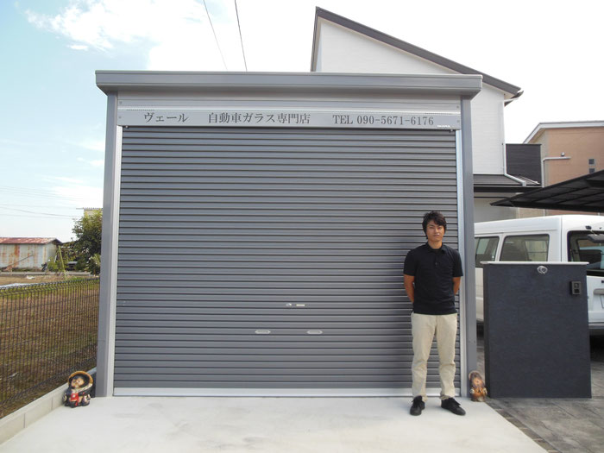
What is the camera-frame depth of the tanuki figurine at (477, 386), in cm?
409.8
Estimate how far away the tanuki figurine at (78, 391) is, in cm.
394.1
